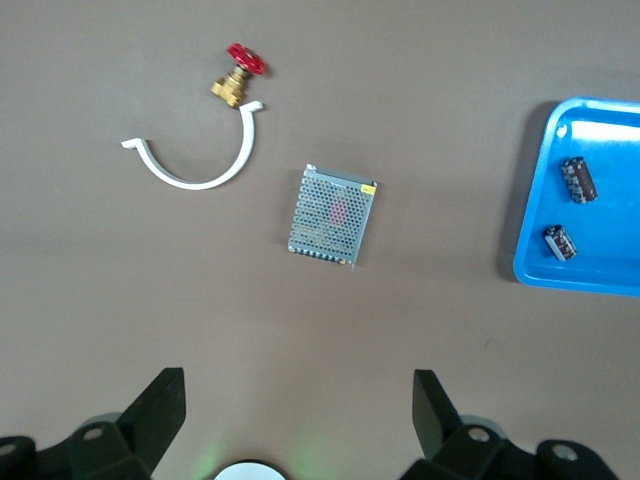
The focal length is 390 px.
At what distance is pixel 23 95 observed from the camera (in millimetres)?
534

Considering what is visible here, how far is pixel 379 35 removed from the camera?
510mm

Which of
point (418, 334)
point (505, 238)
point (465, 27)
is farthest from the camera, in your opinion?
point (418, 334)

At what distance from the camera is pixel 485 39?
510 millimetres

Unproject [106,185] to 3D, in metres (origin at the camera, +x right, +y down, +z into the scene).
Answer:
(-0.318, -0.086, 0.566)

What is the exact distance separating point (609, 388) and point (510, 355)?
0.185m

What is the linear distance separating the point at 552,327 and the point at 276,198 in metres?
0.483

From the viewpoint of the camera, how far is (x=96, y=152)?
55.3 centimetres

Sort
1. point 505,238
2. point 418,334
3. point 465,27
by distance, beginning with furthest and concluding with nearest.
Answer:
point 418,334, point 505,238, point 465,27

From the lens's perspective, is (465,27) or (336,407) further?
(336,407)

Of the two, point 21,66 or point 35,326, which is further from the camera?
point 35,326

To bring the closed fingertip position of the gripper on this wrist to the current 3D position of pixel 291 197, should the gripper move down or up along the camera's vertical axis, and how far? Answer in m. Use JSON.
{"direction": "up", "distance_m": 0.131}

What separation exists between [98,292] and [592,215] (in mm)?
764

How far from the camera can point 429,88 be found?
526 mm

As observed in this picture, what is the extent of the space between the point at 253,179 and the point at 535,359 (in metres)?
0.537

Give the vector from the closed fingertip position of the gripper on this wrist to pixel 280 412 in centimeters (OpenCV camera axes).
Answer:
(-6.3, 22.7, 50.0)

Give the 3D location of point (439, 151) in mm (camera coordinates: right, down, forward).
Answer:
(165, -132, 548)

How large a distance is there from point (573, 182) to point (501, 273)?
162mm

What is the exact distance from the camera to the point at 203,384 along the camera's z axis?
2.137ft

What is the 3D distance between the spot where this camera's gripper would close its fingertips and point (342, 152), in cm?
43.3

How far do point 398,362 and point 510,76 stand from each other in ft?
1.496

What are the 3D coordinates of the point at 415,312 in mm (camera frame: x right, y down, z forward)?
(146, 108, 613)

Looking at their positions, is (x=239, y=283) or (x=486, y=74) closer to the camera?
(x=486, y=74)

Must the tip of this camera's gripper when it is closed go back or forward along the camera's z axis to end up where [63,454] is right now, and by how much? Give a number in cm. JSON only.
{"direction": "back", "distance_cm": 6.3}

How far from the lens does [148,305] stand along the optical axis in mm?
615

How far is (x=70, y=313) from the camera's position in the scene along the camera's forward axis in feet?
2.035

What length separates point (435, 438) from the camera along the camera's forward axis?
119mm
